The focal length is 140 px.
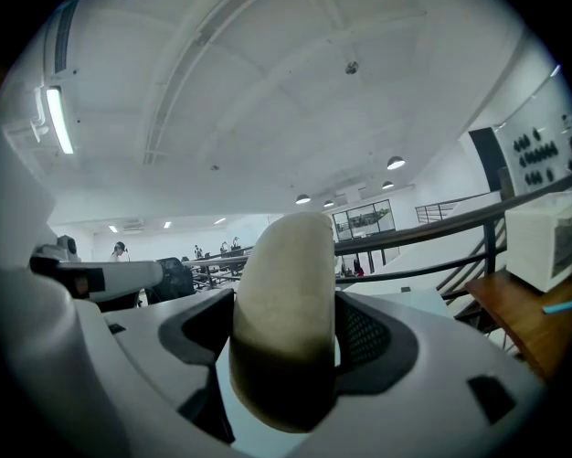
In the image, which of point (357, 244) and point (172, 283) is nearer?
point (357, 244)

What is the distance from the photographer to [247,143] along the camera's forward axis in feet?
9.164

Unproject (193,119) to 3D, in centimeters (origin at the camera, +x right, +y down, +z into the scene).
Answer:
(-162.8, -191.5, 175.4)

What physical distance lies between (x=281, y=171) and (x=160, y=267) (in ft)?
12.765

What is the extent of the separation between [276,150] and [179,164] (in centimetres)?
238.8

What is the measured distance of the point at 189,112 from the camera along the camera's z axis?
5.248 feet

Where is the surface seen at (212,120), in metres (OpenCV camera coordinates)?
(-1.339, -1.972, 1.937)

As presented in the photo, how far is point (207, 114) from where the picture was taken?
179.0 cm

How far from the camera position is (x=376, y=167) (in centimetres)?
420.1

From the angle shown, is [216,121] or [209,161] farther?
[209,161]

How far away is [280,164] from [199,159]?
217.5 cm

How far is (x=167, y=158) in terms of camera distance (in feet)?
7.685

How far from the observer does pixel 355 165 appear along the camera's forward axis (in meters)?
4.052

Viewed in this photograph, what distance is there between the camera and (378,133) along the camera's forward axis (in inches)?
104.62

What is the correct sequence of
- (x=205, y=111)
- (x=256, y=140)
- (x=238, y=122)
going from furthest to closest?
(x=256, y=140), (x=238, y=122), (x=205, y=111)

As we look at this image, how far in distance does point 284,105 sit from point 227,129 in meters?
1.186

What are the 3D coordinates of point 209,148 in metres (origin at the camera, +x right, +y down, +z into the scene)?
(-1.709, -1.795, 2.596)

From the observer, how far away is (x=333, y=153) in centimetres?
346.8

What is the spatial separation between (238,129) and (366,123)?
2814 mm

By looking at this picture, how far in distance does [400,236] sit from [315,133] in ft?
10.226

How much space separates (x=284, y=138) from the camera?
283.0 cm

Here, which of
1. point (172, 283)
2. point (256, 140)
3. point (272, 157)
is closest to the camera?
point (172, 283)

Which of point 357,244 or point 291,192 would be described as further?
point 291,192
